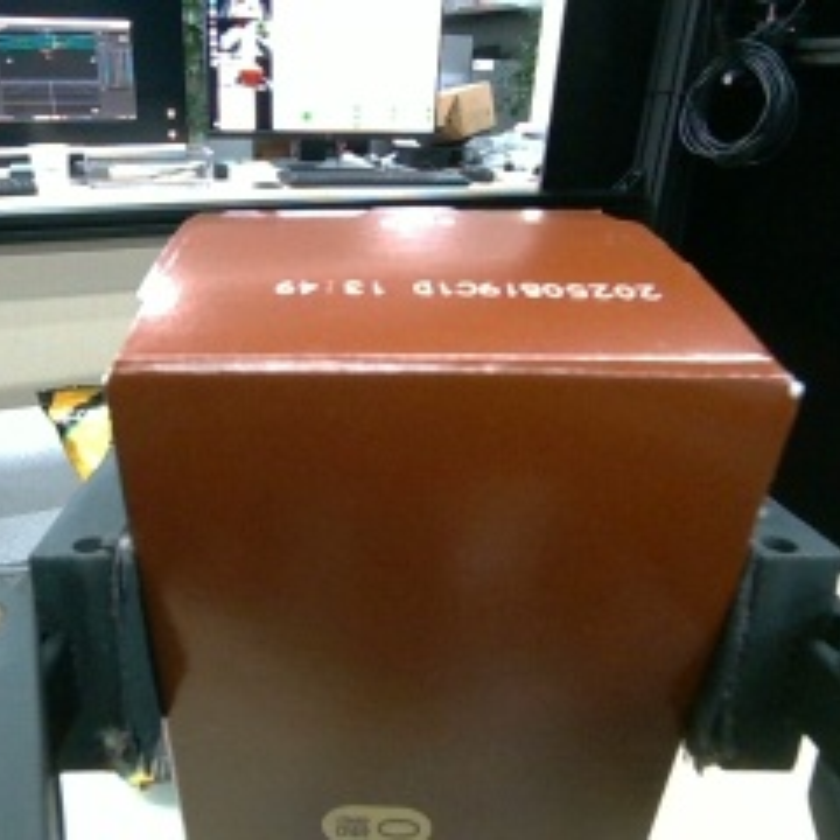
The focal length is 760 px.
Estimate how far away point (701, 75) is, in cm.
118.7
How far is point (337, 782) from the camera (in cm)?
7.5
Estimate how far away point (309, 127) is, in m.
1.876
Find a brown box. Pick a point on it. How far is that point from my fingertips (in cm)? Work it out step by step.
Where the fingertips would meet: at (400, 471), depth ≈ 11.4 cm
Brown box: at (453, 404), depth ≈ 5.5 cm
Forward = object depth − fingertip depth = 5.5 − 11.4 = -5.9 cm
Right of the fingertips ≈ -0.1 cm
Down from the fingertips ≈ -0.9 cm
Straight-line distance = √(forward² + right² + down²) = √((-5.9)² + (-0.1)² + (-0.9)²) = 6.0 cm
